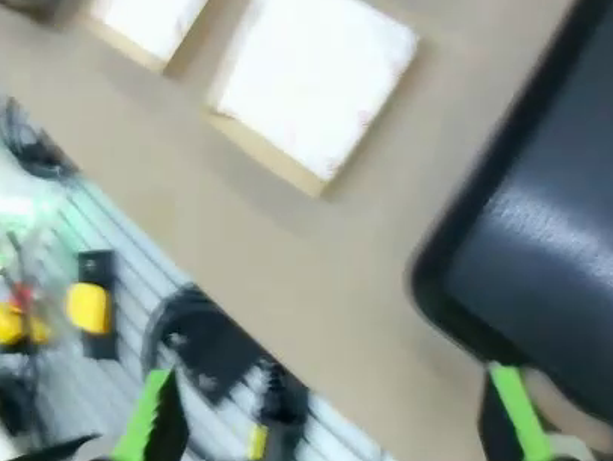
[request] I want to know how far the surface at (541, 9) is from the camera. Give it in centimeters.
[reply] That's 34.2 cm.
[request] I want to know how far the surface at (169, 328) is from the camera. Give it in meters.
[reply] Somewhere near 0.643 m.
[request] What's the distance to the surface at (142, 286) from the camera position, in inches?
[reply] 26.9 in from the camera.
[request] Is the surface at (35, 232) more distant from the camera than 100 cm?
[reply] No.
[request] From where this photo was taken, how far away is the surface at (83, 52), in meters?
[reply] About 0.543 m.
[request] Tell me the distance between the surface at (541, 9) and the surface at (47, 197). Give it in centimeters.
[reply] Straight line: 70.3 cm.
